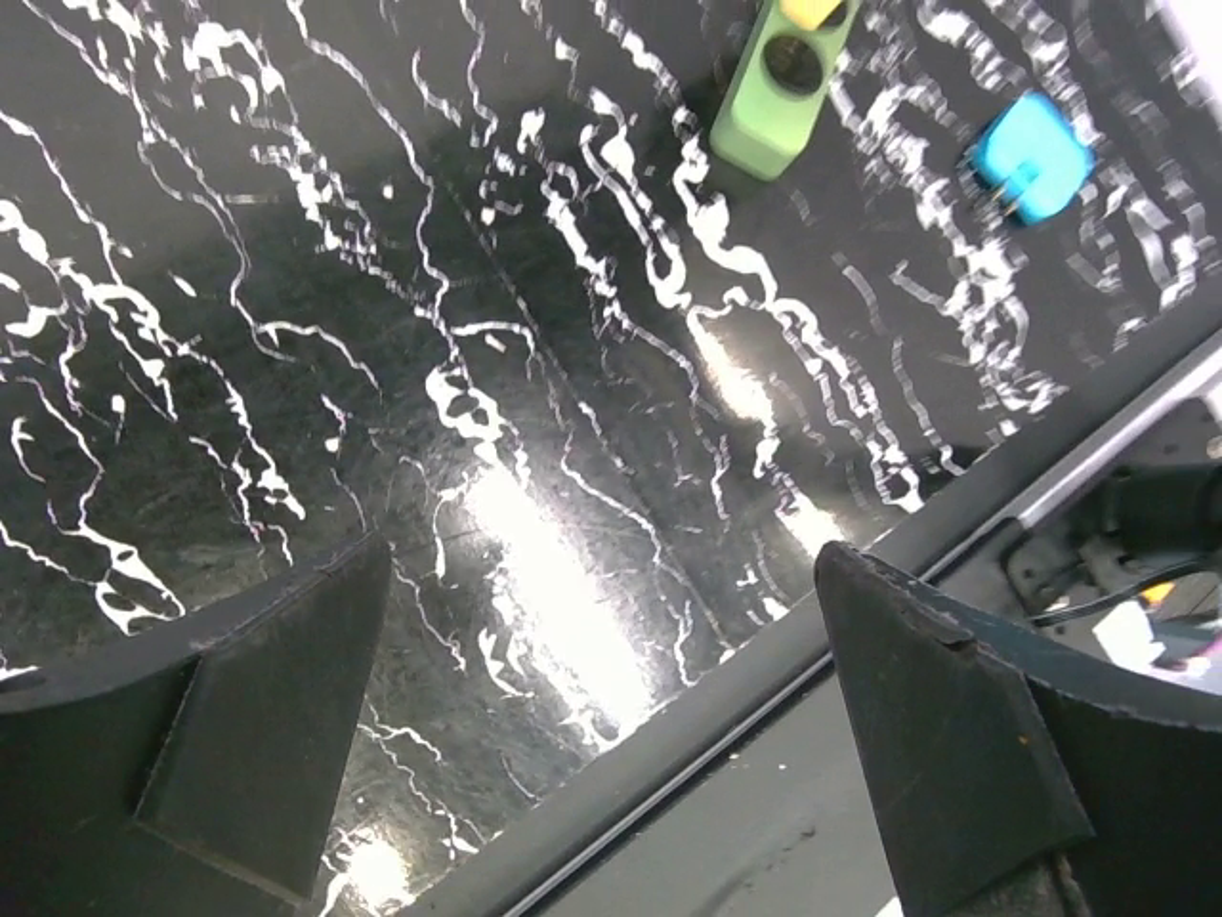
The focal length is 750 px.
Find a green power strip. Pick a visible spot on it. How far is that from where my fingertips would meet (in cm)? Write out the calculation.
Where the fingertips would meet: at (604, 562), depth ~ 14.9 cm
Green power strip: at (778, 90), depth ~ 39.0 cm
Ahead = object depth - fingertip depth = 39.0 - 14.9 = 24.1 cm
Right of the fingertips ~ 8.9 cm
Down from the fingertips ~ -21.7 cm
Straight-line distance = sqrt(ahead**2 + right**2 + down**2) = sqrt(24.1**2 + 8.9**2 + (-21.7)**2) = 33.6 cm
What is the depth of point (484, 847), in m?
0.35
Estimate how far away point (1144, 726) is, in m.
0.06
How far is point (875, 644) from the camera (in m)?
0.12
